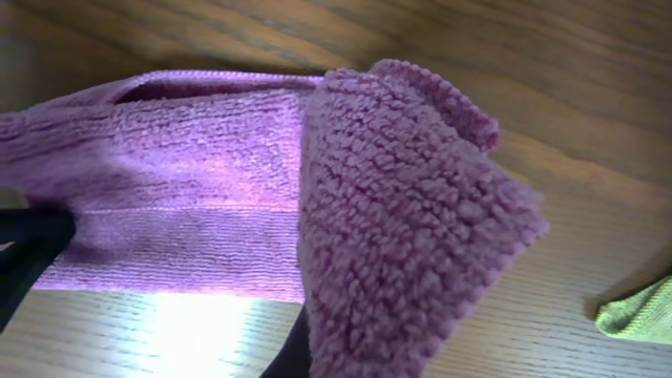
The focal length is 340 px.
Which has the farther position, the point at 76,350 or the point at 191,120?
the point at 76,350

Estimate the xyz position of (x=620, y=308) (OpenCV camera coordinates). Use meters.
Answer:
(0.188, 0.079, 0.221)

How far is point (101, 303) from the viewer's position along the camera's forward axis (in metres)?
0.193

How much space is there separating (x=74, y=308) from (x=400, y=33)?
236 millimetres

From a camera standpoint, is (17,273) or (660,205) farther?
(660,205)

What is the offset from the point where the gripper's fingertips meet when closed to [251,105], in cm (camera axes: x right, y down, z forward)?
(-3.8, -7.3, 6.4)

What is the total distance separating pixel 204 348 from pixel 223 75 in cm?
16.0

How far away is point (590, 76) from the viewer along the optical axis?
18.9 cm

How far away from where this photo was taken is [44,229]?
0.160 meters

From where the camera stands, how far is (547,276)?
21.6 cm

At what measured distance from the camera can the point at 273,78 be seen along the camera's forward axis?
0.557ft

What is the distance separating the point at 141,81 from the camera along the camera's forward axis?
16.1 centimetres

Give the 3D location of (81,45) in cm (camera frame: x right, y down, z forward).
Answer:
(-12.2, -6.9, 16.3)

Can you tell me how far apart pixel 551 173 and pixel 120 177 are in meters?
0.237

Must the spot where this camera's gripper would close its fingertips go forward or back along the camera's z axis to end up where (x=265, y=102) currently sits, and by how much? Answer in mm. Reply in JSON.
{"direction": "forward", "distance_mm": 64}

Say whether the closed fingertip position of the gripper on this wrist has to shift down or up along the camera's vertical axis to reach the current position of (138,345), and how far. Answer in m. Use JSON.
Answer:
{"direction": "down", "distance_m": 0.060}

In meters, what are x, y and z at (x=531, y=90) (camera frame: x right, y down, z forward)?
(0.111, -0.054, 0.188)

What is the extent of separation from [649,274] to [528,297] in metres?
0.084

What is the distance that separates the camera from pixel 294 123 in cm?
16.0

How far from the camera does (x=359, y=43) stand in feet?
0.572

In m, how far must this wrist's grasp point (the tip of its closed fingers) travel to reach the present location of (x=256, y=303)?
0.121

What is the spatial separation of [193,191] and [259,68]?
71mm

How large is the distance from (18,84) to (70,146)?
0.048 m

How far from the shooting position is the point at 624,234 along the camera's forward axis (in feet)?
0.705
